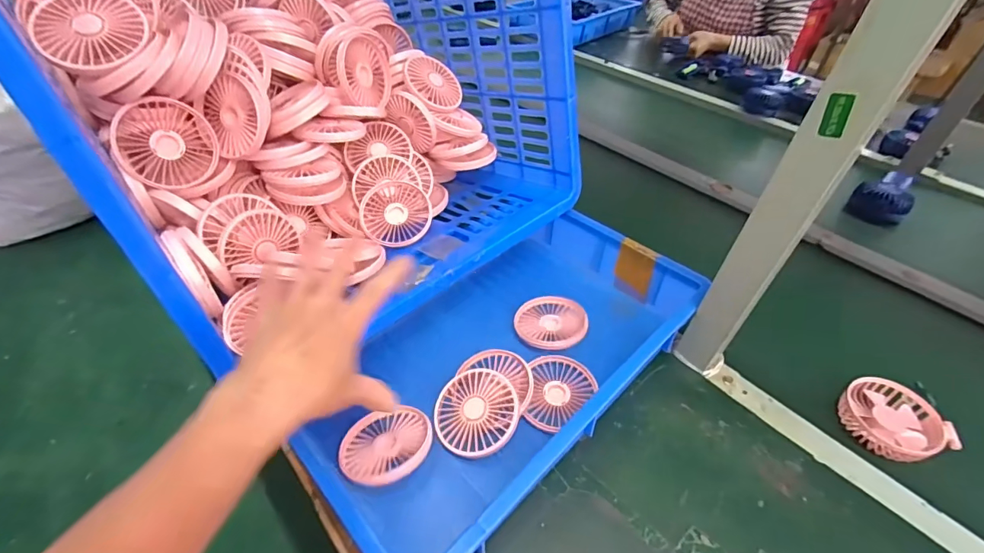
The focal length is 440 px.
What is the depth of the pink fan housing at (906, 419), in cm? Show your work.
Edges: (862, 376), (958, 450)
Physical size ≈ 13.4 cm
Size in pixels = √((958 − 862)² + (450 − 376)²) = 121 px
Depth = focal length × physical size ÷ size in pixels = 440 × 13.4 ÷ 121 = 48.7 cm
